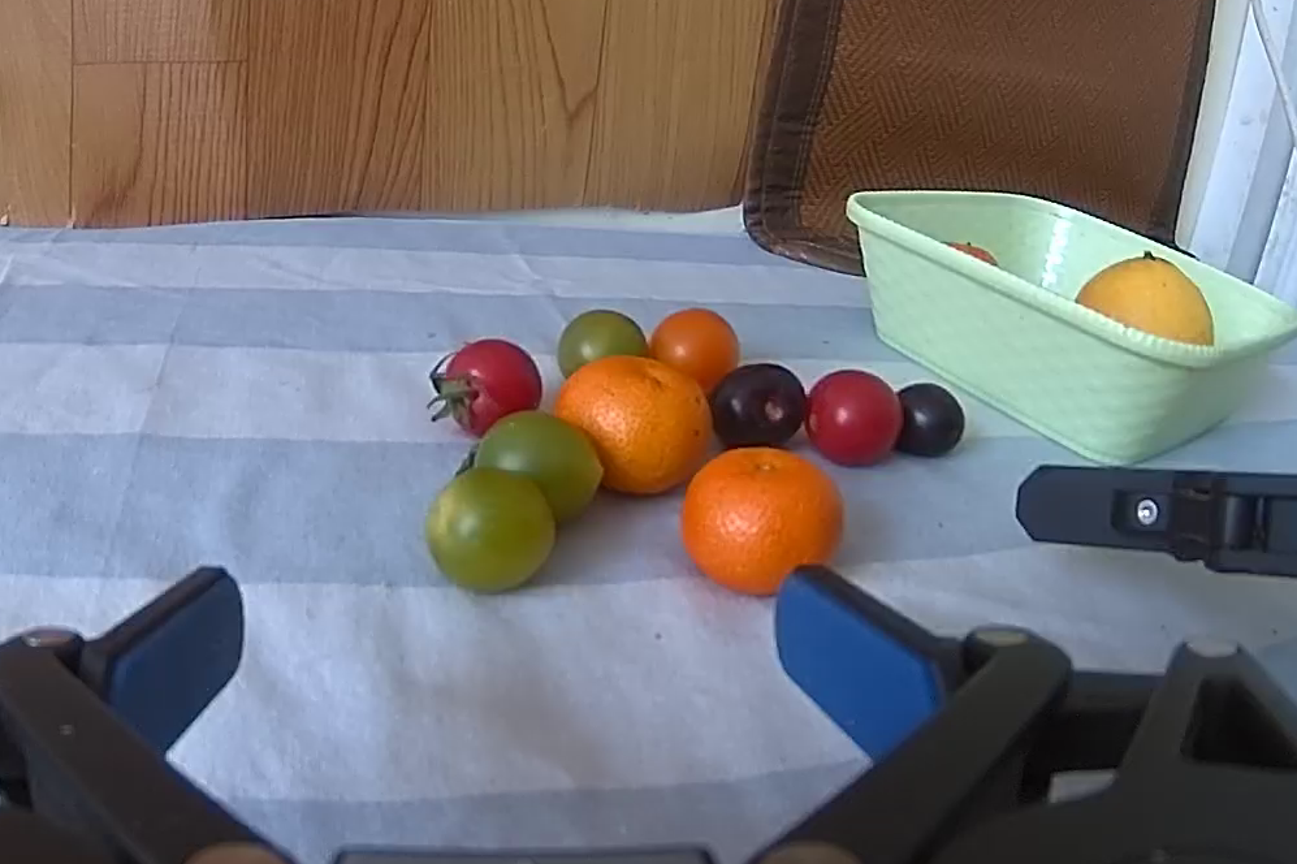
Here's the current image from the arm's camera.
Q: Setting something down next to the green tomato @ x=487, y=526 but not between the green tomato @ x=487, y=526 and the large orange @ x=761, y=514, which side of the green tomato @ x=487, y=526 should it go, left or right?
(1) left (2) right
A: 1
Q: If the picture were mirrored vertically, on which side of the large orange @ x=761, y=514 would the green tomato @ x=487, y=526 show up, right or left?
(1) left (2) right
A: 1
